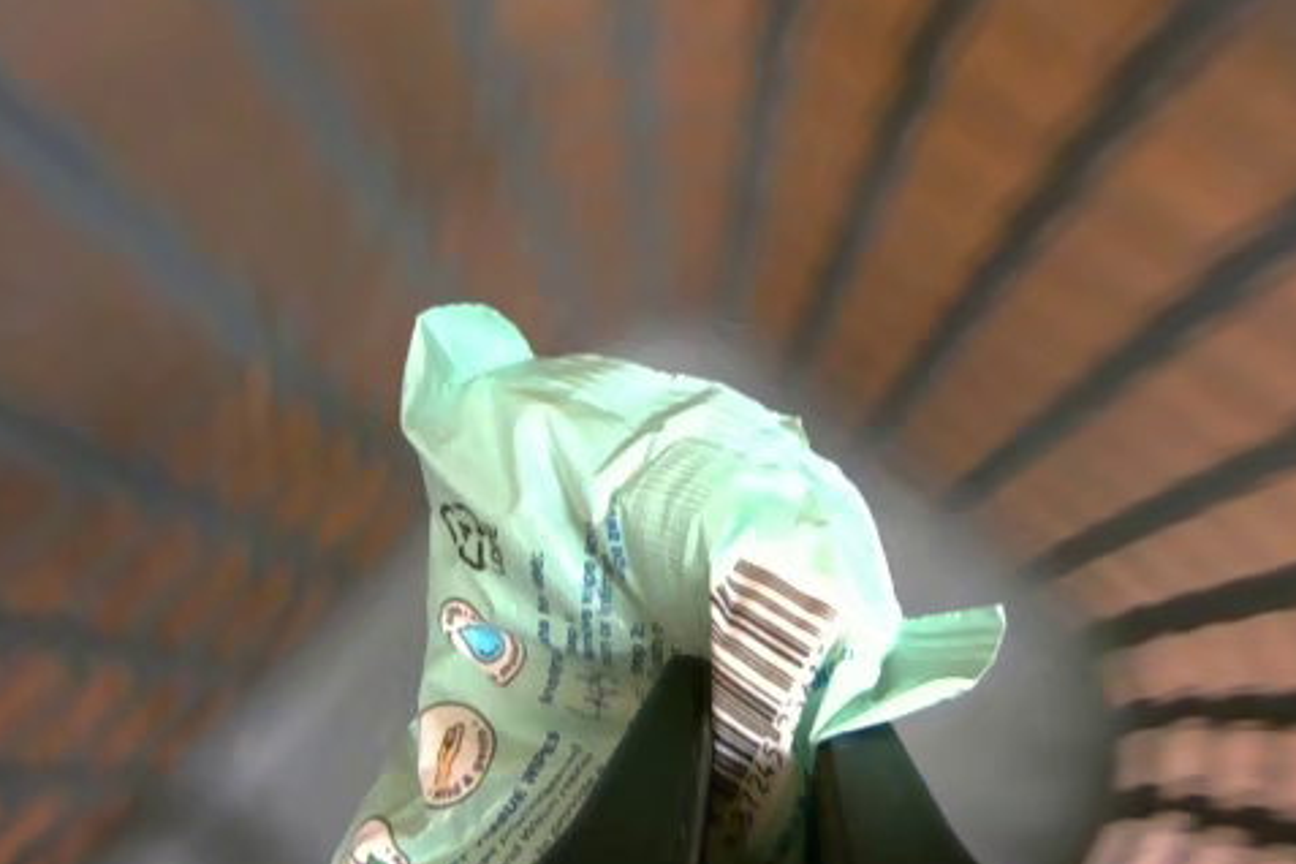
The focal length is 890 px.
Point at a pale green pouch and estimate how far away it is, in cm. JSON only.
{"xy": [650, 531], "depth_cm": 8.3}
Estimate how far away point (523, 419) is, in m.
0.086
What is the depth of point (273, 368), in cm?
21.8
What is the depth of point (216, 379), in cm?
20.5
